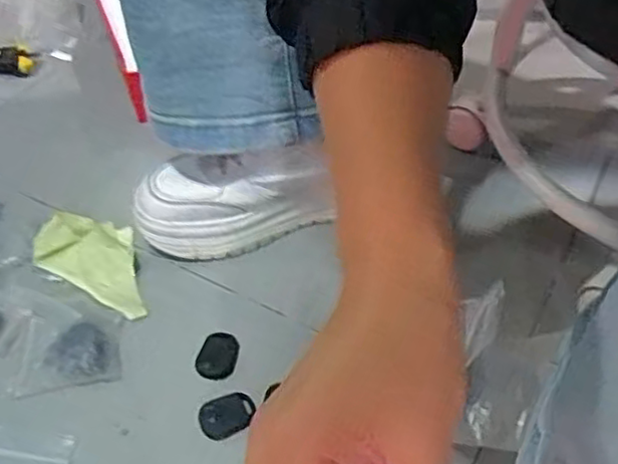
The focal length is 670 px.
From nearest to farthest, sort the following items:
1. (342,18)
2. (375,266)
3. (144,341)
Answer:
(375,266) < (342,18) < (144,341)

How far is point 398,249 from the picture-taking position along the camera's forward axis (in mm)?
238

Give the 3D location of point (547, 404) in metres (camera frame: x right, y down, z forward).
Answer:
(0.119, 0.086, 0.335)

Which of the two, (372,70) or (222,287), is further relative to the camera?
(222,287)

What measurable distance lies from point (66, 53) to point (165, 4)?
0.418 metres

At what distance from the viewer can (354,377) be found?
213 mm

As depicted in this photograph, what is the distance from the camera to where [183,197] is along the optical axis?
54.7 cm

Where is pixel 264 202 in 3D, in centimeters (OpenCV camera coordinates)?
(-3.7, -2.4, 55.2)

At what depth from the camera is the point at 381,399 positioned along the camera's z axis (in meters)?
0.211

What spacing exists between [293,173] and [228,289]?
112 millimetres

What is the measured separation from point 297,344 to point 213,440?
9.6cm

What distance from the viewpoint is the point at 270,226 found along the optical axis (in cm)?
57.7

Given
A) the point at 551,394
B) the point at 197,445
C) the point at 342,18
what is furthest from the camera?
the point at 197,445

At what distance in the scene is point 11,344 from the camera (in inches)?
20.55

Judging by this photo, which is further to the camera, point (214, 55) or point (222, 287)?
point (222, 287)

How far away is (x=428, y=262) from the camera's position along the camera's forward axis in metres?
0.236

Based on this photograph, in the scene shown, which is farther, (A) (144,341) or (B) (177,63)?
(A) (144,341)

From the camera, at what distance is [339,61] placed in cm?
26.8

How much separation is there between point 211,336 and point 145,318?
2.33 inches

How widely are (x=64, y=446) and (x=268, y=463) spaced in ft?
0.990

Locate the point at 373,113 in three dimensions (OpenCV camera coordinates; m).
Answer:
(0.025, -0.045, 0.257)

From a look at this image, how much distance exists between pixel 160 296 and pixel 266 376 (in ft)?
0.390

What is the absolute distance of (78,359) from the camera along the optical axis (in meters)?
0.491
